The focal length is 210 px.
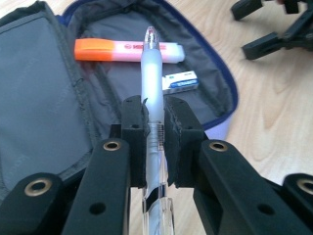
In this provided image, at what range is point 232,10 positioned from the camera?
1.051 feet

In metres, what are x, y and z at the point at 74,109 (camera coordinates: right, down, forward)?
(-0.069, -0.007, 0.175)

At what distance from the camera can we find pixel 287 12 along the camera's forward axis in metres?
0.32

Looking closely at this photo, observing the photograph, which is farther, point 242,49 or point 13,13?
point 242,49

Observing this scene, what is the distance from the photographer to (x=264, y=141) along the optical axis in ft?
0.74

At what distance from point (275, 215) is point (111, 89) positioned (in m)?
0.19

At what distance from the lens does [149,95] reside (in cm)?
10.2

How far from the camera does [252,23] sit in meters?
0.33

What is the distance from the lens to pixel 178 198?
18.3 cm

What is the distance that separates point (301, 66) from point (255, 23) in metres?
0.09

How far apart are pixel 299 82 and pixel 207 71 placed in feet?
0.41

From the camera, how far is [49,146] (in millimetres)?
163

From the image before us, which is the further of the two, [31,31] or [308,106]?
[308,106]

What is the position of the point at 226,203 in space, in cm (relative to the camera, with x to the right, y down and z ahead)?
(1.9, 2.3, 5.9)

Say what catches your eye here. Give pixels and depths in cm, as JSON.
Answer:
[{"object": "open pencil case", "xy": [25, 98], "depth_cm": 18.2}, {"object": "pen", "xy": [151, 77], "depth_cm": 10.2}]

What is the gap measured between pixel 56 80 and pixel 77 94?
2.7 centimetres

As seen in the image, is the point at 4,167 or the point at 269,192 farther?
the point at 4,167

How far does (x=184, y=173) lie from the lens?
0.09 meters
